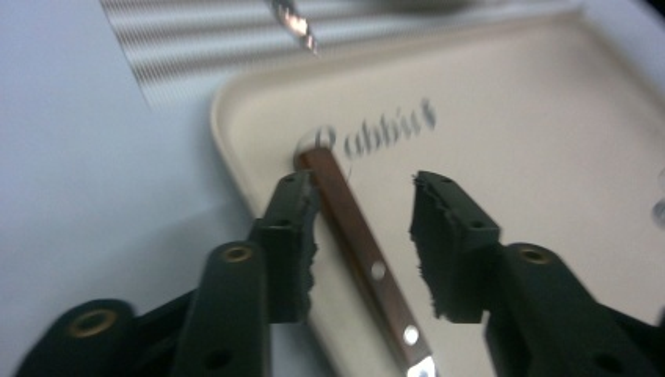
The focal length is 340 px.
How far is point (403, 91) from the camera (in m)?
0.205
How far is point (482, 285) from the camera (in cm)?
7.6
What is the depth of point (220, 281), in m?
0.063
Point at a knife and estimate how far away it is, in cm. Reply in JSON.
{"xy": [341, 209], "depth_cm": 14.1}
